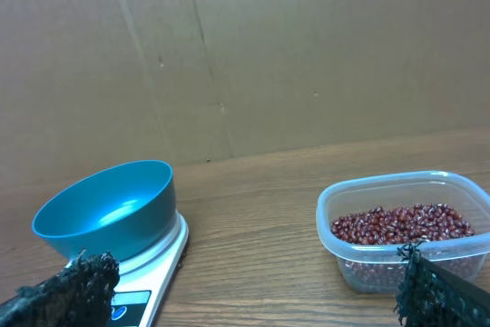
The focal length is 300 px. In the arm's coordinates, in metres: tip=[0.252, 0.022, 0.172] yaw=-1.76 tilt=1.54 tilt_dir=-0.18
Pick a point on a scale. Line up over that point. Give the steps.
Scale: pixel (149, 269)
Where the gripper would land: below the picture
Offset right in the picture: about -0.168 m
Offset up in the picture: about 0.182 m
Picture right, in the arm's axes = (cos(yaw), sin(yaw)) = (cos(-1.76), sin(-1.76)) = (-0.188, -0.982)
Picture up, in the arm's axes = (-sin(yaw), cos(yaw)) = (0.982, -0.188)
Move = offset right * picture right + offset up * picture up = -0.168 * (-0.188, -0.982) + 0.182 * (0.982, -0.188) = (0.210, 0.131) m
New position = tip + move = (0.252, 0.022) + (0.210, 0.131) = (0.462, 0.153) m
Length of the move = sqrt(0.210^2 + 0.131^2) = 0.248 m
Lined up to begin with (within 0.02 m)? 0.248 >= 0.02, so no
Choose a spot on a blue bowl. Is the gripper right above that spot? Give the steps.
Blue bowl: pixel (102, 198)
Where the gripper would land: below the picture
Offset right in the picture: about -0.262 m
Offset up in the picture: about 0.290 m
Picture right, in the arm's axes = (cos(yaw), sin(yaw)) = (cos(-1.76), sin(-1.76)) = (-0.188, -0.982)
Picture up, in the arm's axes = (-sin(yaw), cos(yaw)) = (0.982, -0.188)
Move = offset right * picture right + offset up * picture up = -0.262 * (-0.188, -0.982) + 0.290 * (0.982, -0.188) = (0.334, 0.203) m
New position = tip + move = (0.252, 0.022) + (0.334, 0.203) = (0.586, 0.225) m
Length of the move = sqrt(0.334^2 + 0.203^2) = 0.391 m
Lined up (within 0.02 m)? 0.391 >= 0.02, so no
